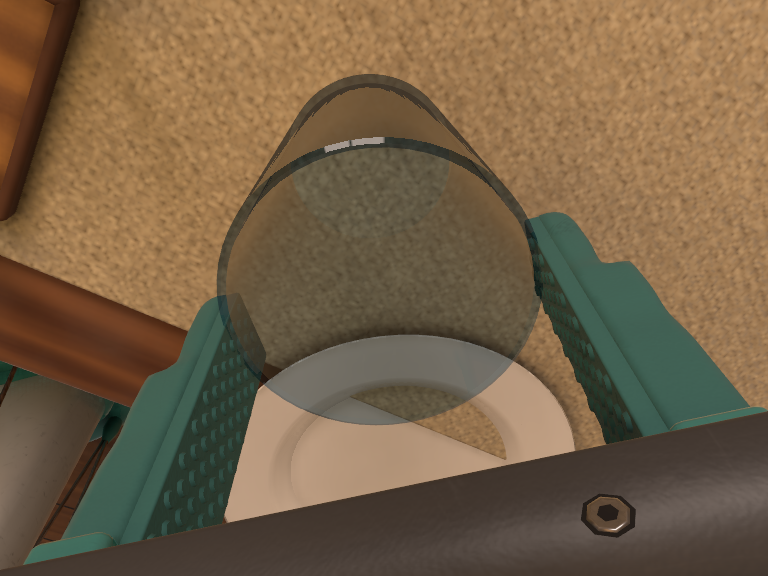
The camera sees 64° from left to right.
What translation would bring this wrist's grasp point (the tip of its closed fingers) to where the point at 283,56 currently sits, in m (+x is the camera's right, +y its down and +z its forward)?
(-0.056, -0.128, 0.187)

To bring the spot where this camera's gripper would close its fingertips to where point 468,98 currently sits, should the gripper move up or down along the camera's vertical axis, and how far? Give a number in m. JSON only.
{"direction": "up", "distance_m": 0.110}

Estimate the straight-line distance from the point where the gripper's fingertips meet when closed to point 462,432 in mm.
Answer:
346

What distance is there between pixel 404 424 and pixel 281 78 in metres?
0.266

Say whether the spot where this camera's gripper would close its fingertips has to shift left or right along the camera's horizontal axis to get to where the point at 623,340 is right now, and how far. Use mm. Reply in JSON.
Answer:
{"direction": "right", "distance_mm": 36}

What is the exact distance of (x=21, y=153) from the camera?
34.4 cm

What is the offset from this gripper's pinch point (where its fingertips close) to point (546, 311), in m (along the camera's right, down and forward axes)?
(0.036, 0.005, -0.013)

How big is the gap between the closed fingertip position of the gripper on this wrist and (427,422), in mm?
333

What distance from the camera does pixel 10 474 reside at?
2.740 ft

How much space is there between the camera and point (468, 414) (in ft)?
1.532

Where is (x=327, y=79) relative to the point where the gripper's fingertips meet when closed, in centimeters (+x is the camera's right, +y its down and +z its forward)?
(-3.3, -11.8, 19.4)

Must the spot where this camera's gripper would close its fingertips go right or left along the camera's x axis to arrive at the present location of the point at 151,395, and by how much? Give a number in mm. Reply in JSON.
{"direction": "left", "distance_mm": 46}

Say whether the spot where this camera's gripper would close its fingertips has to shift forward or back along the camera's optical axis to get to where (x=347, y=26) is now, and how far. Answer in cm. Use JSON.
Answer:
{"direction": "forward", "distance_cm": 18.1}

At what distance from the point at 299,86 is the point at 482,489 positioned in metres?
0.320

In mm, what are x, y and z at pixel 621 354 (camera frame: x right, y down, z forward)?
(36, 10, 94)

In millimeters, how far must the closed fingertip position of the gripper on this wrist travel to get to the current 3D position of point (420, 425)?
336

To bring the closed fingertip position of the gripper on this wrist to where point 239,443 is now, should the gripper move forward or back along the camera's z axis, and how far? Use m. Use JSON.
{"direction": "back", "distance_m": 0.023}

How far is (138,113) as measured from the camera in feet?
1.146

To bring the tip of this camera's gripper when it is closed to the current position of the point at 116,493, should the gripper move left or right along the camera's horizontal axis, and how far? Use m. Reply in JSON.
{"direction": "left", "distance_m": 0.043}

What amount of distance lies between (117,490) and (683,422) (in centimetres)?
8.4
